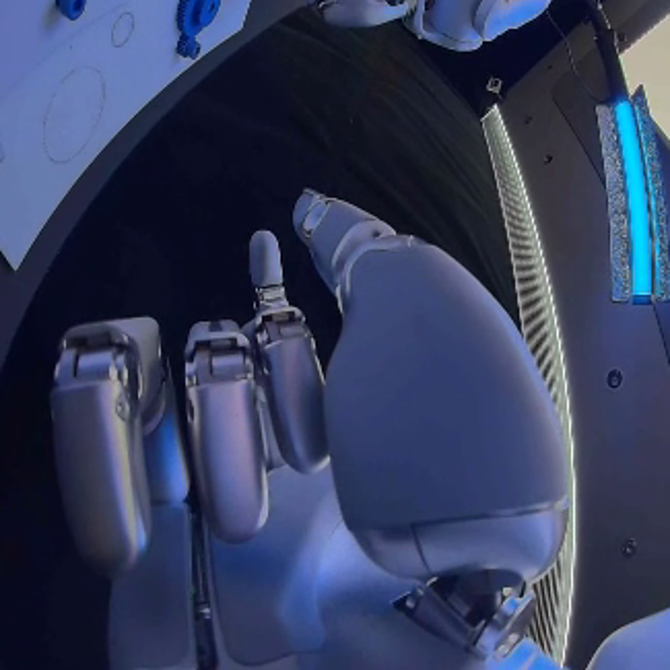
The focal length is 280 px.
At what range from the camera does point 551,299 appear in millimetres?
1397

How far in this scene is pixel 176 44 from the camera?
0.195 meters

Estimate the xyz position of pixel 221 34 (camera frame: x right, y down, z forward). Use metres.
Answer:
(-0.158, -0.319, 0.266)

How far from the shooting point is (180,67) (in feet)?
0.753

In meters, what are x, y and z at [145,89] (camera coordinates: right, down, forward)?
(-0.193, -0.189, 0.195)

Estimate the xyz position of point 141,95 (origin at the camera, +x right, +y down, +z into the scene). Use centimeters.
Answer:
(-19.7, -18.3, 19.5)

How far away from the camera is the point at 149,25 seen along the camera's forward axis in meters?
0.143

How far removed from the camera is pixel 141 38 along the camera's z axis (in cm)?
14.4

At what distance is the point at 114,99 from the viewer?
0.525ft

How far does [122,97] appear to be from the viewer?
0.170 m

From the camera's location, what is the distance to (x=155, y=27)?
151 mm

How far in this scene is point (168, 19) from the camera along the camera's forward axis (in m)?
0.158
